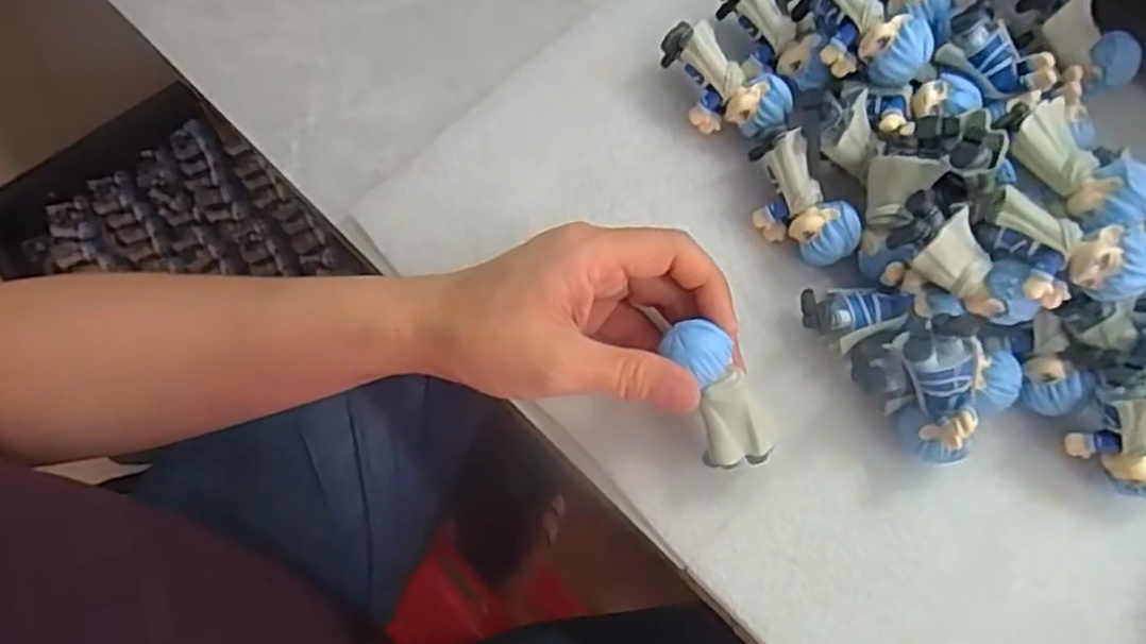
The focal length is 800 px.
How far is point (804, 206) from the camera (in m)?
0.328
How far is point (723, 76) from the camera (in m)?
0.342
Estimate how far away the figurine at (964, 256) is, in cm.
30.7
